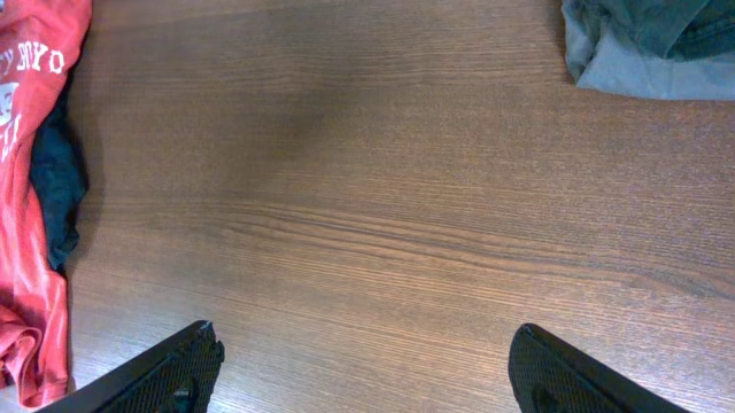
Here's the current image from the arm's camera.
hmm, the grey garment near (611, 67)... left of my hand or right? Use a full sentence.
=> The grey garment near (611, 67) lies to the gripper's right.
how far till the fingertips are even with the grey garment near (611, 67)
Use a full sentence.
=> The along-axis distance from the fingertips to the grey garment near (611, 67) works out to 23.9 cm.
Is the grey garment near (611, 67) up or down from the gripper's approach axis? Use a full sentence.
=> For pointing at the grey garment near (611, 67), the required vertical shift in gripper coordinates is up.
